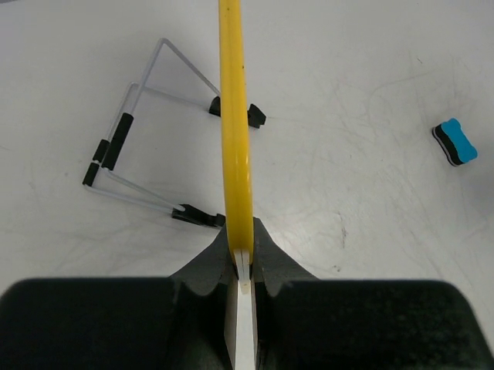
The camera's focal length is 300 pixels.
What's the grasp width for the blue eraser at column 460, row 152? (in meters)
0.039 meters
